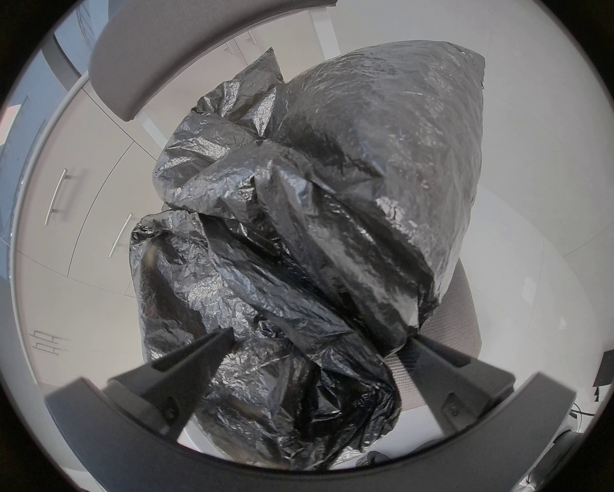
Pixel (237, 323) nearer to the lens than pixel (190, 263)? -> Yes.
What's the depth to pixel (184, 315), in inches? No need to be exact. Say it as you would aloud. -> Five inches.
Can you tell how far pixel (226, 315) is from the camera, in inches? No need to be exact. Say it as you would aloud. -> Five inches.
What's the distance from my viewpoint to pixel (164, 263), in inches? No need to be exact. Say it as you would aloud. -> Six inches.
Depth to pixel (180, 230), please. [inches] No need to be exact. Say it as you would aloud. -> Six inches.
